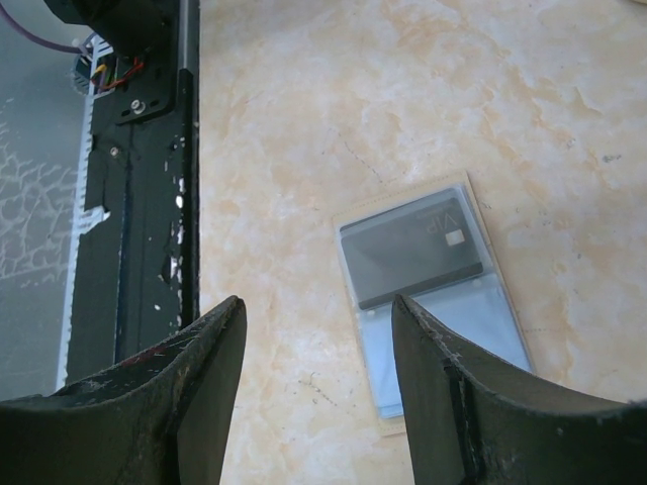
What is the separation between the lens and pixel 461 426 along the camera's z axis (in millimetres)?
76

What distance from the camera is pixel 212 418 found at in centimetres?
10.5

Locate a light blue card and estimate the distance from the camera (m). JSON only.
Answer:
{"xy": [479, 315], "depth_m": 0.269}

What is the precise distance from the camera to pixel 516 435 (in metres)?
0.055

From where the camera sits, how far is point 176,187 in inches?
15.66

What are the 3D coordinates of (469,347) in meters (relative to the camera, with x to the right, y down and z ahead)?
(0.033, 0.024, 0.099)

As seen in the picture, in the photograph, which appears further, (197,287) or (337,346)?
(197,287)

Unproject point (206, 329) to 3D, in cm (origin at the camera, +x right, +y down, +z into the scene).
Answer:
(-2.9, 2.2, 10.8)

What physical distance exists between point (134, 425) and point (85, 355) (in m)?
0.367

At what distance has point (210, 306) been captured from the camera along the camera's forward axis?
0.351 m

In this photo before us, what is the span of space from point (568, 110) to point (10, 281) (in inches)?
20.22

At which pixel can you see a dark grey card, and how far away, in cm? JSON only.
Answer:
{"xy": [411, 254], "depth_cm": 29.3}

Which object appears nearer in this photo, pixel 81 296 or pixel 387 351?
pixel 387 351

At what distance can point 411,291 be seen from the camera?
0.288 metres

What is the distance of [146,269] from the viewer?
0.383 meters

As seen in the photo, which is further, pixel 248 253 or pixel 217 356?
pixel 248 253

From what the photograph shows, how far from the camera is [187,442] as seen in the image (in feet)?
0.278

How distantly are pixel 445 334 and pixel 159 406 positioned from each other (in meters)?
0.067

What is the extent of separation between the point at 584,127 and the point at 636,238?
0.081m
